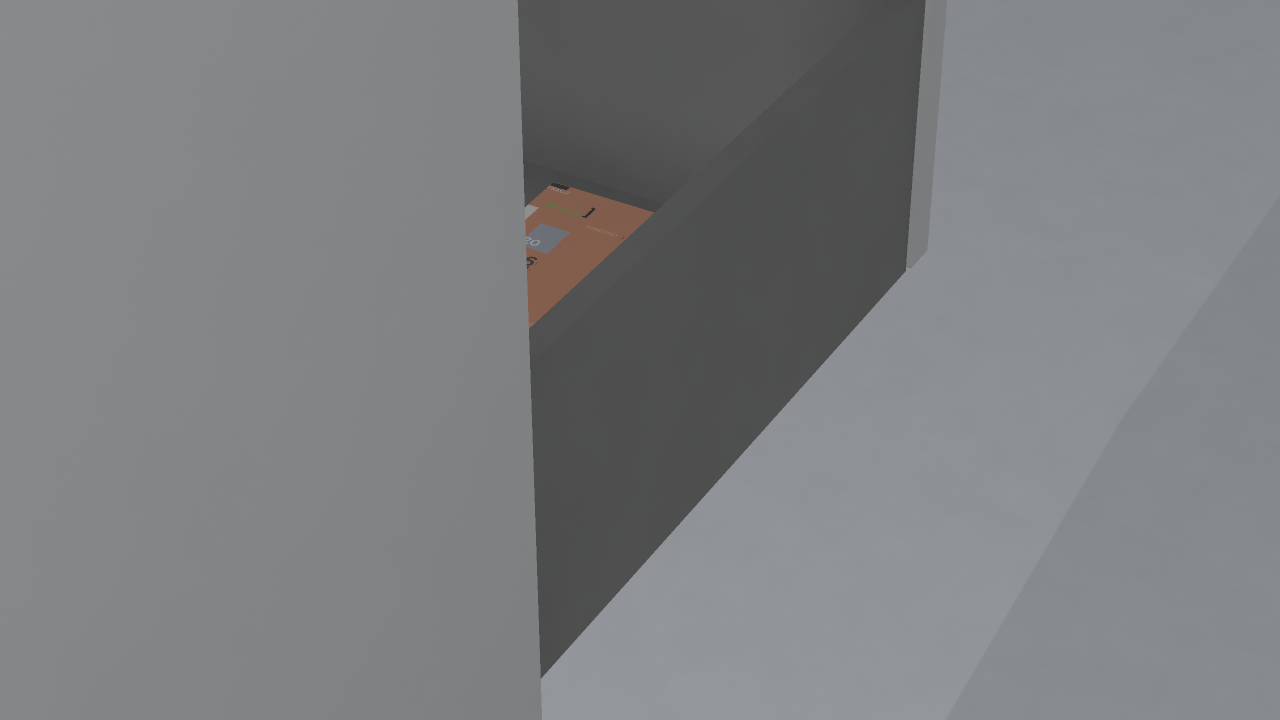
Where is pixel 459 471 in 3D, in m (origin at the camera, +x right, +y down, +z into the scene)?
(-0.040, 0.025, 0.543)

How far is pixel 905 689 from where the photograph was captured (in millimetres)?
2360

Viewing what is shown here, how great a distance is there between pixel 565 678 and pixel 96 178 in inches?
78.71

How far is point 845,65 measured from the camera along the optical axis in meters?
0.71

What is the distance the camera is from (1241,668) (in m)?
2.38

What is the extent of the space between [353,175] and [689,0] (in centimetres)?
33.1

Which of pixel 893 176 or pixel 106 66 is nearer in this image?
pixel 106 66

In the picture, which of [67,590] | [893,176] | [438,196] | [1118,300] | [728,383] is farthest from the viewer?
[1118,300]

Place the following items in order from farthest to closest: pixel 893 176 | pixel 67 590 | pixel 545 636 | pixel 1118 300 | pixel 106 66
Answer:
pixel 1118 300 > pixel 893 176 > pixel 545 636 > pixel 67 590 > pixel 106 66

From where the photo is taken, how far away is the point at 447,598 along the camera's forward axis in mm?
556

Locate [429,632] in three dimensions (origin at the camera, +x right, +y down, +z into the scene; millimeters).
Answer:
(-47, 61, 553)

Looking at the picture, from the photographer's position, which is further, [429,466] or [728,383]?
[728,383]

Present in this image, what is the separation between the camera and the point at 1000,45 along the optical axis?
3397 mm

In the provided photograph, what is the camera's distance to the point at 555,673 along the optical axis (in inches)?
93.64

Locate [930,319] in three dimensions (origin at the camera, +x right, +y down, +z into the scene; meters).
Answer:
(0.337, -0.047, 2.862)

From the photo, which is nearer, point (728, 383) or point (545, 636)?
point (545, 636)

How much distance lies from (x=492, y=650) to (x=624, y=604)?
188.3 centimetres

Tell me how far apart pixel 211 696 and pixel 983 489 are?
217.4cm

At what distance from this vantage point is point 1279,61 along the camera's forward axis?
335.9 cm

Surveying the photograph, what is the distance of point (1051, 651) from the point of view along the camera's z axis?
240.3cm

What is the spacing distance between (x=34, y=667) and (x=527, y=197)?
428 mm

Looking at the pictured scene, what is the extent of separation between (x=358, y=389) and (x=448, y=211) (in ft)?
0.14

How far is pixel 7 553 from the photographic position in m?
0.41
